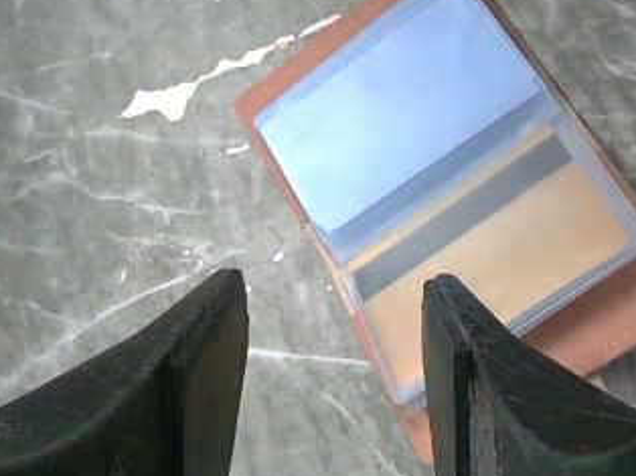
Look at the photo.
Q1. Give the depth of the spot at pixel 454,337 relative to the camera.
A1. 4 inches

Q2. What is the distance between the camera and the light blue credit card at 389,106?
A2. 11 inches

Q3. How long would a straight line from the spot at pixel 406,424 to the grey strip at 454,215 be?
A3. 3 inches

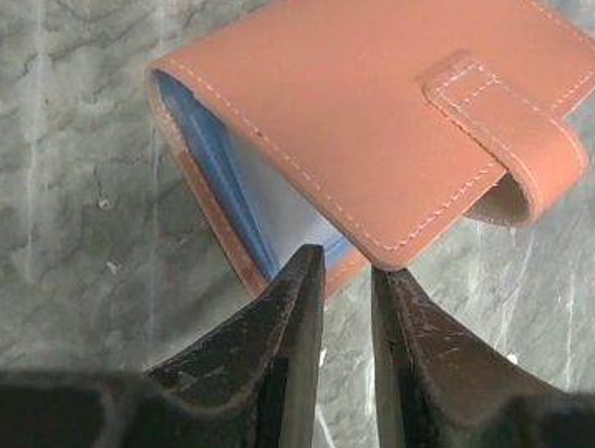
Q4. Give the depth of the light blue credit card at 264,198 relative to the camera.
A4. 7 inches

Q5. What is the distance between the camera and the spot at pixel 42,93?
A5. 6 inches

Q6. How long would a straight line from the spot at pixel 22,17 to the light blue credit card at 264,198 be?
A6. 3 inches

